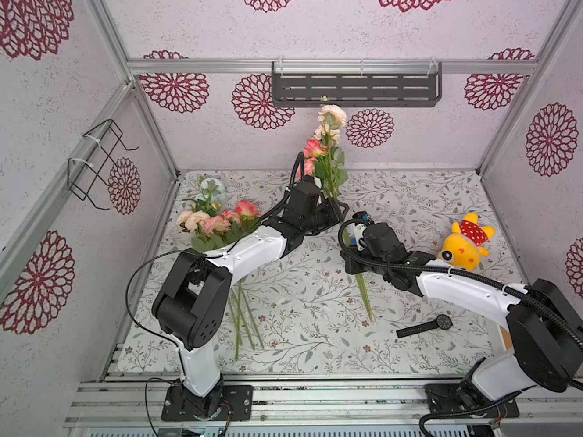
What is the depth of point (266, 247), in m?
0.61
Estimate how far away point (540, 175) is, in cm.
98.2
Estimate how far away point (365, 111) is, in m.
1.10
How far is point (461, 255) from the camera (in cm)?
93.1
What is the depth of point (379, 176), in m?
1.23
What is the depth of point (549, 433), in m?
0.72
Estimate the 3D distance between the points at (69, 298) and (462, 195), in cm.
119.9
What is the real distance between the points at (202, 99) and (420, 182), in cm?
81.1
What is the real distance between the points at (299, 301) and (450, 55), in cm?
82.9
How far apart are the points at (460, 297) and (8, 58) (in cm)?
91.6
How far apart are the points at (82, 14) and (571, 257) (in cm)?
138.2
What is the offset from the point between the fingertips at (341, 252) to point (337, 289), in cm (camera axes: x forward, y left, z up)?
5.3, 0.7, -11.3
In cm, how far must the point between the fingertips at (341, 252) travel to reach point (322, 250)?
14.9
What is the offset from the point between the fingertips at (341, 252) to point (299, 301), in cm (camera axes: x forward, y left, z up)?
3.4, 11.6, -14.2
